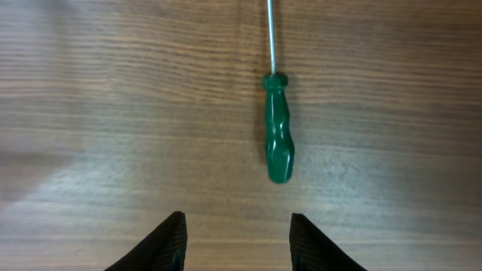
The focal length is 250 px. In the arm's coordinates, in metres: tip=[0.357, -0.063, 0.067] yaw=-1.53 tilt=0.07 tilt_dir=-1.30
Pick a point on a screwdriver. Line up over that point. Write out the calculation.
Screwdriver: at (279, 143)
Going straight down, the gripper lands at: (231, 139)
Offset right in the picture ≈ 0.028 m
Offset up in the picture ≈ 0.005 m
Picture right, in the arm's axes = (cos(yaw), sin(yaw)) = (cos(-1.53), sin(-1.53)) = (0.041, -0.999)
Picture up, in the arm's axes = (-sin(yaw), cos(yaw)) = (0.999, 0.041)
Move = offset right × picture right + offset up × picture up = 0.028 × (0.041, -0.999) + 0.005 × (0.999, 0.041) = (0.006, -0.028) m
New position = tip + move = (0.357, -0.063) + (0.006, -0.028) = (0.363, -0.091) m
Distance to move = √(0.006² + (-0.028)²) = 0.029 m
Lined up before moving (within 0.02 m)? 0.029 ≥ 0.02, so no
